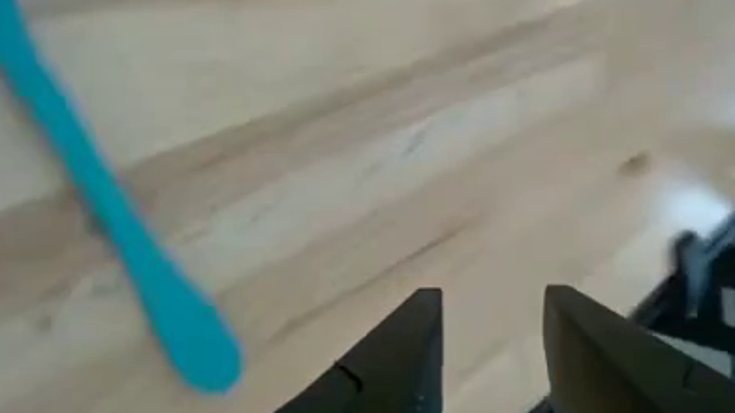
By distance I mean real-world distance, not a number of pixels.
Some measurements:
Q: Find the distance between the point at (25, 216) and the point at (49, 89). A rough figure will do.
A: 33 mm
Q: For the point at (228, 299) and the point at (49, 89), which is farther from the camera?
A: the point at (228, 299)
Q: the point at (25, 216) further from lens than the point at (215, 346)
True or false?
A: false
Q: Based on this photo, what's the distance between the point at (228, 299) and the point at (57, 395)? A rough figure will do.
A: 52 mm
